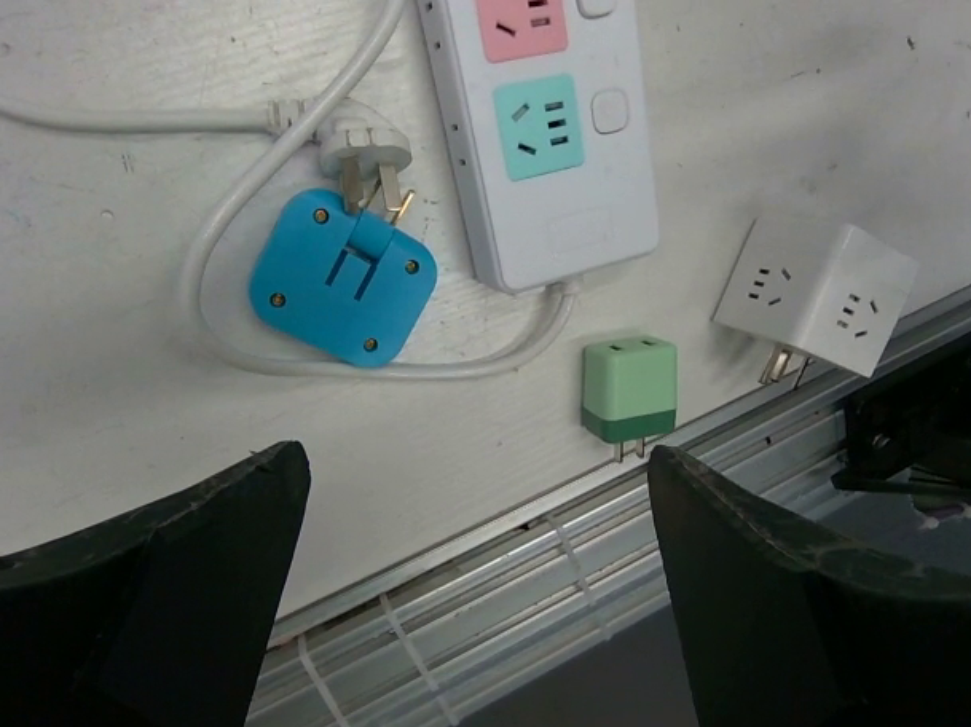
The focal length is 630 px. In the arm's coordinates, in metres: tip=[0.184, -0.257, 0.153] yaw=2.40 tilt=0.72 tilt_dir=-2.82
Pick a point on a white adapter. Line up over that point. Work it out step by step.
White adapter: at (817, 287)
Spot straight below the gripper: (371, 355)
Gap right in the image ≈ 0.191 m
Gap up in the image ≈ 0.024 m
Image right, in the arm's axes = (cos(yaw), sin(yaw)) = (cos(2.40), sin(2.40)) = (-0.737, 0.675)
Image up, in the arm's axes = (-sin(yaw), cos(yaw)) = (-0.675, -0.737)
Move = gap right × image right + gap up × image up = 0.191 × (-0.737, 0.675) + 0.024 × (-0.675, -0.737) = (-0.157, 0.111) m
New position = tip + move = (0.184, -0.257) + (-0.157, 0.111) = (0.027, -0.146) m
Length of the move = √((-0.157)² + 0.111²) = 0.192 m
Already lined up (within 0.02 m)? 0.192 ≥ 0.02, so no
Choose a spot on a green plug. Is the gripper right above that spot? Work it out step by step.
Green plug: at (628, 402)
Spot straight below the gripper: (371, 355)
Gap right in the image ≈ 0.118 m
Gap up in the image ≈ -0.031 m
Image right, in the arm's axes = (cos(yaw), sin(yaw)) = (cos(2.40), sin(2.40)) = (-0.737, 0.675)
Image up, in the arm's axes = (-sin(yaw), cos(yaw)) = (-0.675, -0.737)
Move = gap right × image right + gap up × image up = 0.118 × (-0.737, 0.675) + (-0.031) × (-0.675, -0.737) = (-0.066, 0.102) m
New position = tip + move = (0.184, -0.257) + (-0.066, 0.102) = (0.118, -0.155) m
Length of the move = √((-0.066)² + 0.102²) = 0.121 m
Lined up (within 0.02 m)? 0.121 ≥ 0.02, so no
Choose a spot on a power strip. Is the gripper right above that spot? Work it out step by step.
Power strip: at (539, 86)
Spot straight below the gripper: (371, 355)
Gap right in the image ≈ 0.065 m
Gap up in the image ≈ 0.103 m
Image right, in the arm's axes = (cos(yaw), sin(yaw)) = (cos(2.40), sin(2.40)) = (-0.737, 0.675)
Image up, in the arm's axes = (-sin(yaw), cos(yaw)) = (-0.675, -0.737)
Move = gap right × image right + gap up × image up = 0.065 × (-0.737, 0.675) + 0.103 × (-0.675, -0.737) = (-0.117, -0.032) m
New position = tip + move = (0.184, -0.257) + (-0.117, -0.032) = (0.067, -0.289) m
Length of the move = √((-0.117)² + (-0.032)²) = 0.121 m
Lined up (within 0.02 m)? 0.121 ≥ 0.02, so no
